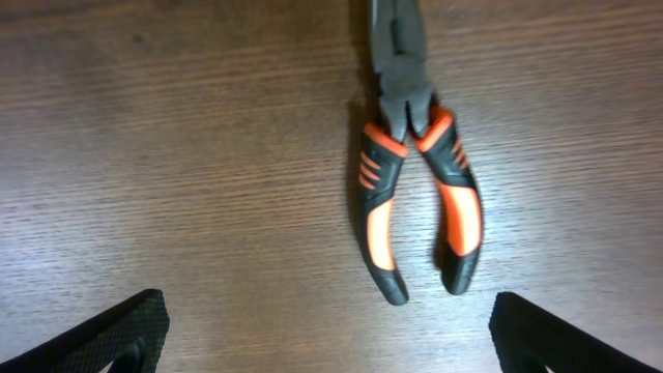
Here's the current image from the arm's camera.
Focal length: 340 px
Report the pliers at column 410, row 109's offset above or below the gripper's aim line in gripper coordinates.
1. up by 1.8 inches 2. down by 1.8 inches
1. up by 1.8 inches

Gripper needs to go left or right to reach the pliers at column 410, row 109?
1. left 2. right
2. right

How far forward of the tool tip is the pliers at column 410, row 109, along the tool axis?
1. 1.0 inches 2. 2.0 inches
2. 2.0 inches

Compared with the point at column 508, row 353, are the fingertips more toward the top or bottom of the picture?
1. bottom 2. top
2. top

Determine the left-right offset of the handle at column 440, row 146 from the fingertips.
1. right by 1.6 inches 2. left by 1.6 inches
1. right by 1.6 inches

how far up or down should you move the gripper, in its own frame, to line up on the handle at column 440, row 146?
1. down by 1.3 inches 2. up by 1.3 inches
2. up by 1.3 inches

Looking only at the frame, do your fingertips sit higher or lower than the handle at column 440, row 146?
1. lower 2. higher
1. lower

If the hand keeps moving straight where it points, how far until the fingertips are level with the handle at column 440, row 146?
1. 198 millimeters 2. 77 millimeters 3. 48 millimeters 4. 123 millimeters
3. 48 millimeters

